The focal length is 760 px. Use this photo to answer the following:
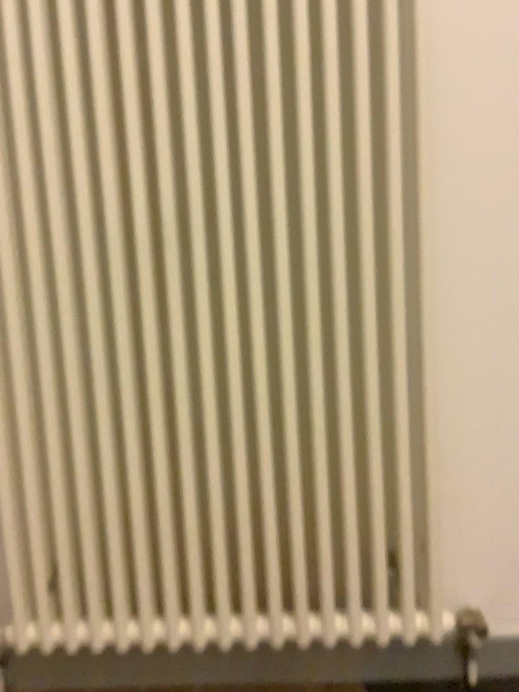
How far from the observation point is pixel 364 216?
130 centimetres

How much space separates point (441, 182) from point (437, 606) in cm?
77

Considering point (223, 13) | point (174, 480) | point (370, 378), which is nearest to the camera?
point (223, 13)

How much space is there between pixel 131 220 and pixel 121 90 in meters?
0.21

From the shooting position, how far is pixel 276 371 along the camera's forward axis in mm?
1298

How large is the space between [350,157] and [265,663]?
952mm

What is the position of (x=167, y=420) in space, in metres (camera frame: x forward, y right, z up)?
(1.33, -0.16, -0.13)

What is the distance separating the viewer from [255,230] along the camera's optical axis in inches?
51.2

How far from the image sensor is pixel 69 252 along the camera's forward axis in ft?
4.32

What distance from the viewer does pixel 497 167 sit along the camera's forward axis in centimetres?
130

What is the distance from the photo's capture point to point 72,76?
1.21m

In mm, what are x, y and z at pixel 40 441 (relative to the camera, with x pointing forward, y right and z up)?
(1334, -383, -167)

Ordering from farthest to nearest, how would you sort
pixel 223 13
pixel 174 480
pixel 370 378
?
pixel 174 480 → pixel 370 378 → pixel 223 13

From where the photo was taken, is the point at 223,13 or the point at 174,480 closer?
the point at 223,13

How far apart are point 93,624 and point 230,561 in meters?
0.28

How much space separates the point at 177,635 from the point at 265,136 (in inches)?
36.9

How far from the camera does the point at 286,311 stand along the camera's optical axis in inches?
49.7

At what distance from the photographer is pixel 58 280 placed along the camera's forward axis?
51.4 inches

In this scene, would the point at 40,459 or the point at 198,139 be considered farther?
the point at 40,459

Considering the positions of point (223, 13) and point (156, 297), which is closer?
point (223, 13)

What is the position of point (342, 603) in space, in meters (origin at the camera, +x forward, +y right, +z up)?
(1.38, 0.15, -0.45)

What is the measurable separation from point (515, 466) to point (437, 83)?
2.26ft

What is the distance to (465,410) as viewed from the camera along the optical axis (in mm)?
1389
